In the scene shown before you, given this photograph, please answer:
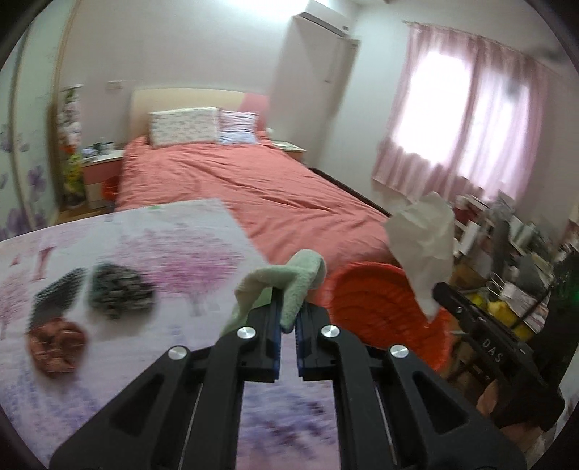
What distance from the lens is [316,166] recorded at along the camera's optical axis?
3.333 m

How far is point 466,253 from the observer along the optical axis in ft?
4.592

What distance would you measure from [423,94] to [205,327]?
2.793 m

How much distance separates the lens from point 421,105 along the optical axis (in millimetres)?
1843

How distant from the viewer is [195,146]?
1.746m

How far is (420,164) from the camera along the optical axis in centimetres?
203.5

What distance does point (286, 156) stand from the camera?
2.013m

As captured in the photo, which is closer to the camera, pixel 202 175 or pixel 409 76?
pixel 202 175

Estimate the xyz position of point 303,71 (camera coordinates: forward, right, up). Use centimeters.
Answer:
(226.4, 19.6, 209.9)

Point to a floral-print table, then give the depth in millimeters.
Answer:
(180,246), 371 millimeters

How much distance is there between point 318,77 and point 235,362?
10.624ft

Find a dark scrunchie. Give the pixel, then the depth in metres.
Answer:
[119, 289], 0.213 metres

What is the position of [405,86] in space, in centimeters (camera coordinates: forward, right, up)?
(189.5, 136.9, 174.8)

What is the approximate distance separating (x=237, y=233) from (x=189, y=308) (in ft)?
0.665

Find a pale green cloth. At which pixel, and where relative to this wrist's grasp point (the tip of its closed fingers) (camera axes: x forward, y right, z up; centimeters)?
(289,285), offset (-2.8, 0.1, 1.1)

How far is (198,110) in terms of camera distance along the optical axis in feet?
5.782

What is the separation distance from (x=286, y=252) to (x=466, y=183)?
2.073m

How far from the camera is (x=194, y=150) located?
5.489 feet

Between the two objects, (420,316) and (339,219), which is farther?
(339,219)

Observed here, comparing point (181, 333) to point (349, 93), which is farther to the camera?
point (349, 93)
